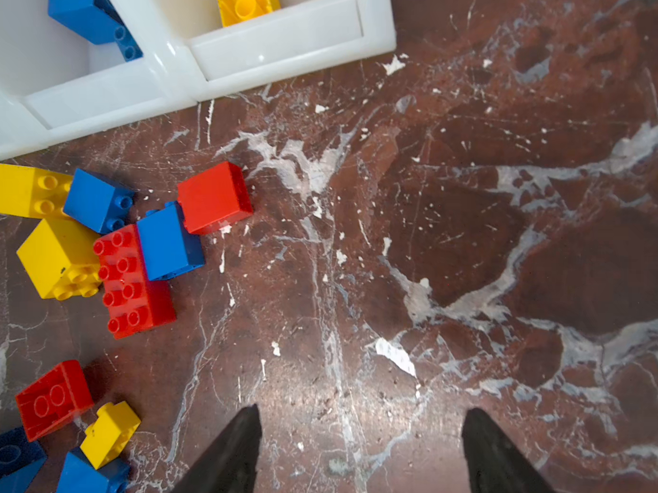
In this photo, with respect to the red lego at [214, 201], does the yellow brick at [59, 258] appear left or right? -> left
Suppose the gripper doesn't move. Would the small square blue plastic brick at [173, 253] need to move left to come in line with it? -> no
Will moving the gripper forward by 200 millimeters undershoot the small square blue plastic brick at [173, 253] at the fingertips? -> no
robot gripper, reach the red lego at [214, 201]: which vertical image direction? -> up
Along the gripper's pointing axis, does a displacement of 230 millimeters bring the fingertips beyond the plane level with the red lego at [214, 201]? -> yes
